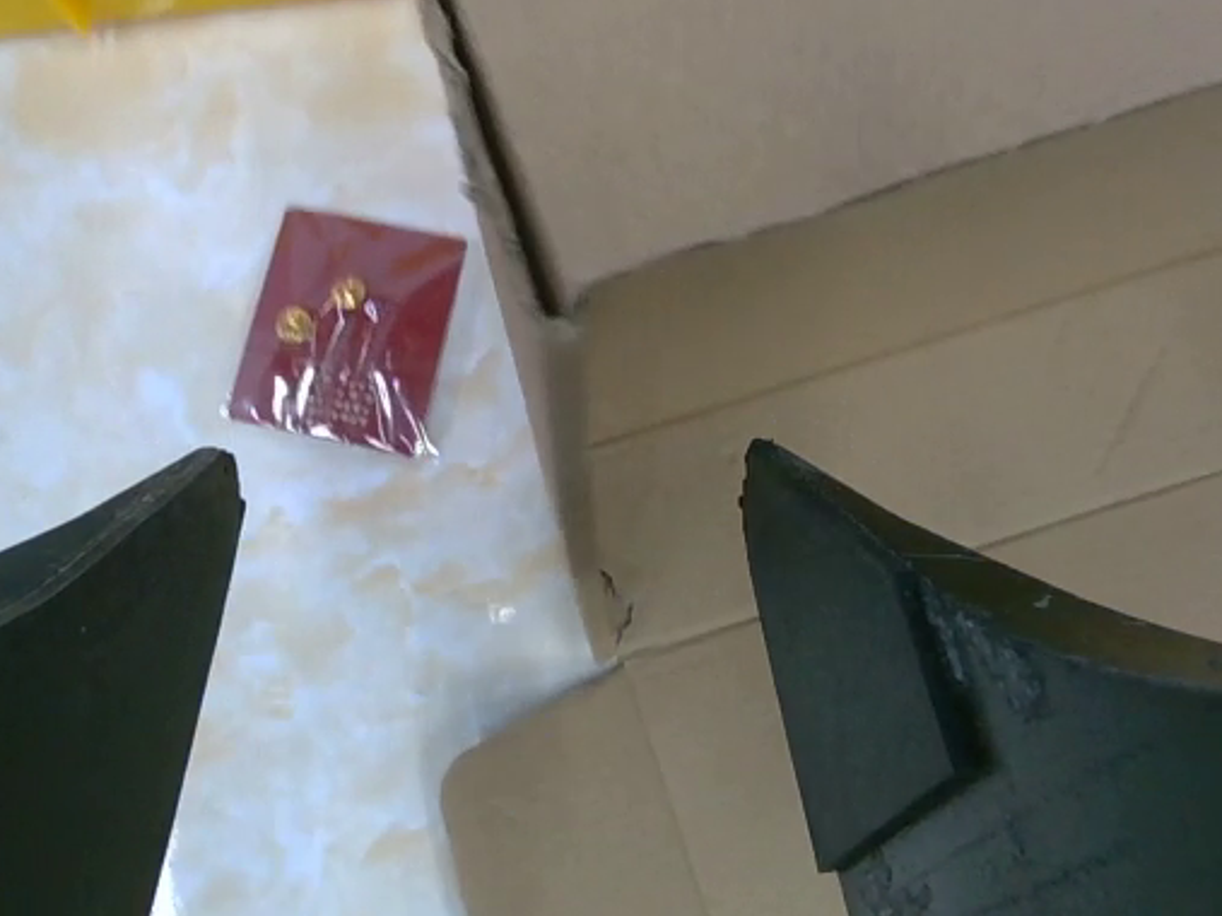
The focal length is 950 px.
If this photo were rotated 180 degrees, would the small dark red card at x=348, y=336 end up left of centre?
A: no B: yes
A: no
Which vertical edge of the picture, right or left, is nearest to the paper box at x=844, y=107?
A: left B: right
B: right
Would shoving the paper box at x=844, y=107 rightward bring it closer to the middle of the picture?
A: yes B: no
B: no
